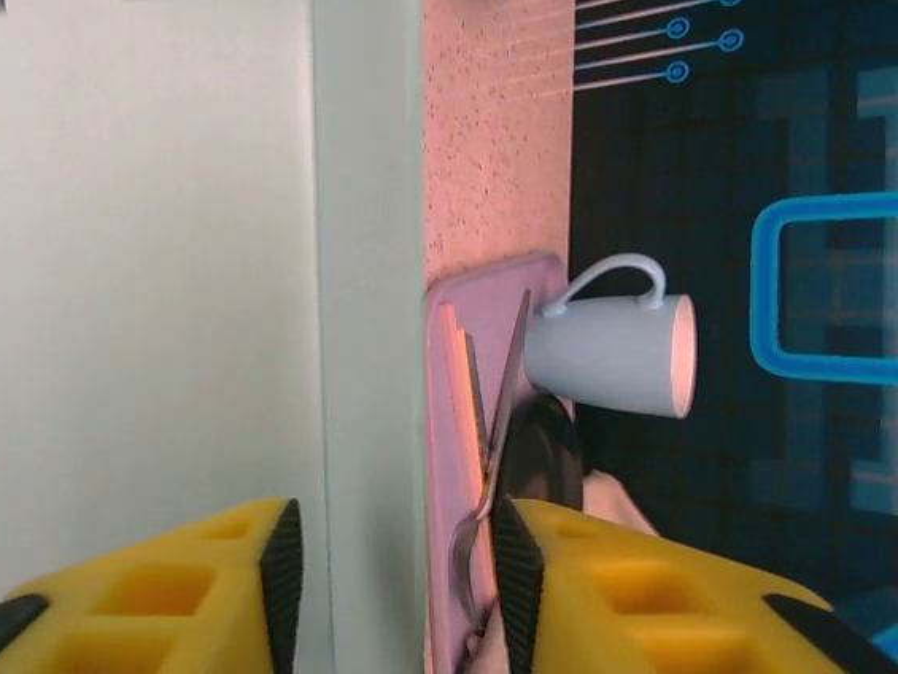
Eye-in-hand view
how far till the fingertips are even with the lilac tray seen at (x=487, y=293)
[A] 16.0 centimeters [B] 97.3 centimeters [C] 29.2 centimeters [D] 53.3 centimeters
[C]

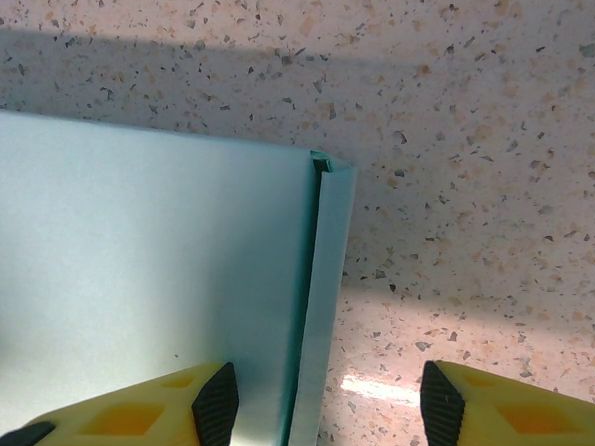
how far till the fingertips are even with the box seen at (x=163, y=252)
1.5 centimeters

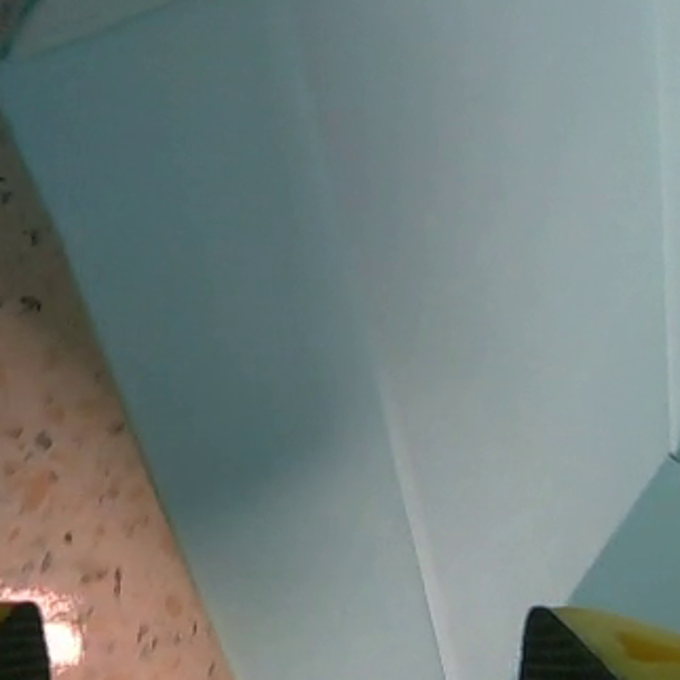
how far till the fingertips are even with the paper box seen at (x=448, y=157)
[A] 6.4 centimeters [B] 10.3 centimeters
[A]

